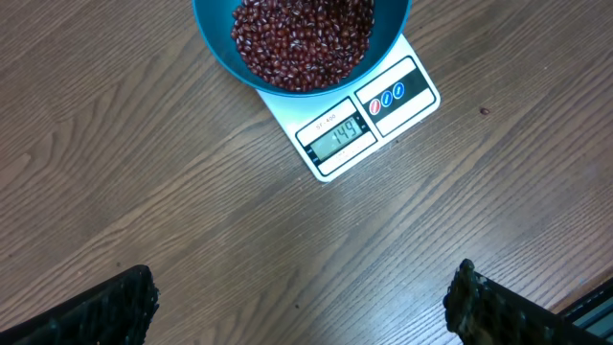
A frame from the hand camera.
> For the tool to point directly at the blue bowl located at column 384, row 30, does it move up or down in the camera picture?
Up.
> How far is the white scale located at column 339, row 125 from where the picture was taken?
32.1 cm from the camera.
> How far to the side of the end effector does the white scale located at column 339, row 125 lie?
That's 3.3 cm to the right.
